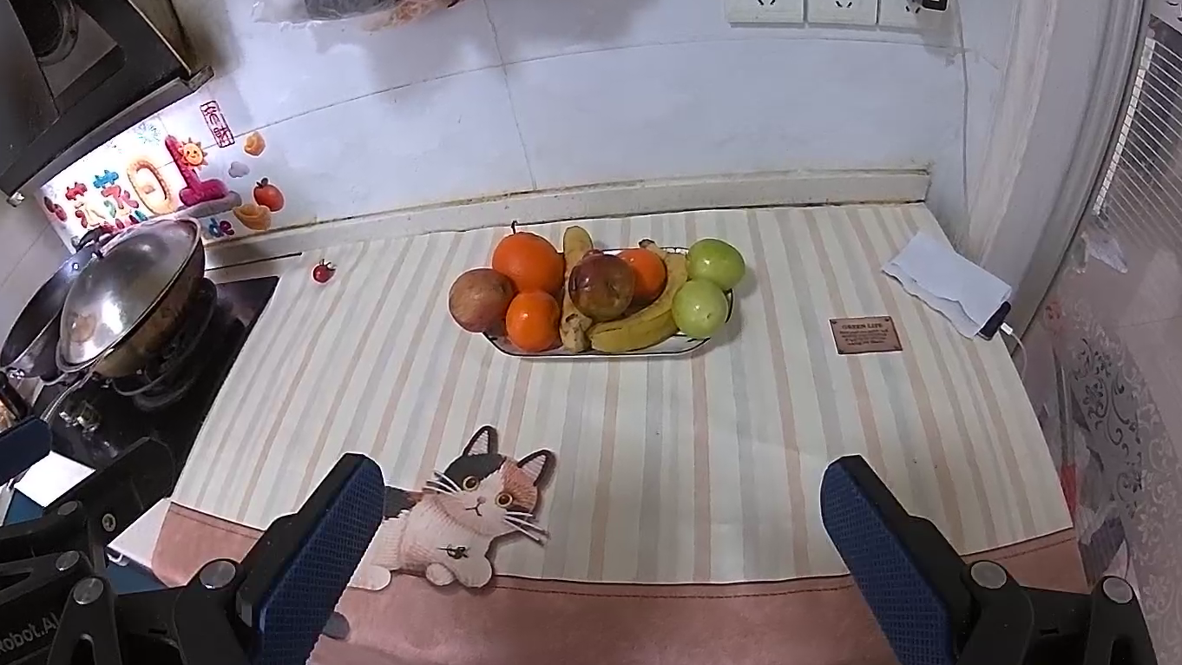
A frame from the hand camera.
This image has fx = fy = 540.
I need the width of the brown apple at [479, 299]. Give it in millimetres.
62 millimetres.
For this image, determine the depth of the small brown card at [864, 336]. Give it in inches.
20.4 inches.
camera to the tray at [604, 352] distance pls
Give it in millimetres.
533 millimetres.
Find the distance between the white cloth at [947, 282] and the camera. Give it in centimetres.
52.5 centimetres.
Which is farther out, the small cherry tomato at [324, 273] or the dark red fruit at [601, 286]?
The small cherry tomato.
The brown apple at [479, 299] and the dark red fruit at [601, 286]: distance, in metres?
0.124 metres.
